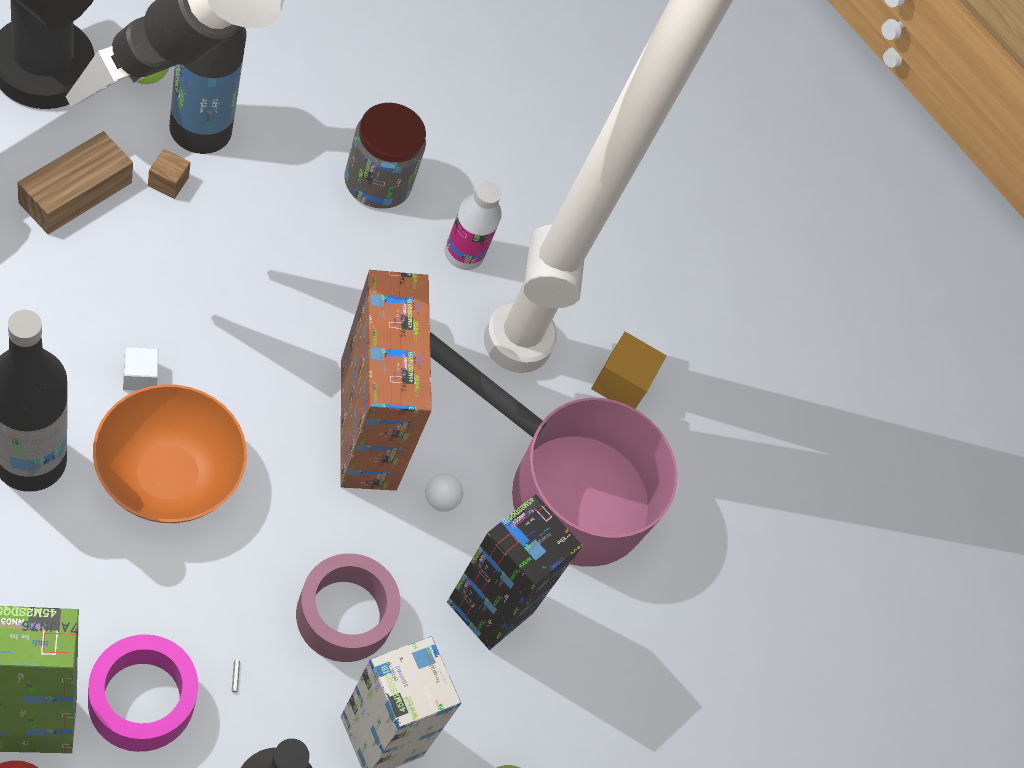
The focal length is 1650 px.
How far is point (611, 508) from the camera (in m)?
1.913
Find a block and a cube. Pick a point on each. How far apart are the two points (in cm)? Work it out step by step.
Block: at (629, 371), depth ~ 194.0 cm
Cube: at (140, 368), depth ~ 181.8 cm
Gap across the image ~ 54.7 cm
Depth gap = 194.0 - 181.8 = 12.2 cm
Straight-line distance = sqrt(gap across the image**2 + depth gap**2) = sqrt(54.7**2 + 12.2**2) = 56.0 cm
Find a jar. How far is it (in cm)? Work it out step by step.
Position in the image: (385, 155)
Edge pixels: (370, 205), (400, 105)
Span in pixels = sqrt((400 - 370)**2 + (205 - 105)**2) = 104 px
True span ~ 12.9 cm
Distance = focal length * true span / span in pixels = 1650 * 12.9 / 104 = 204.7 cm
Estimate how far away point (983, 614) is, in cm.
197.0
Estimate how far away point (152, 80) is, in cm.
201.0
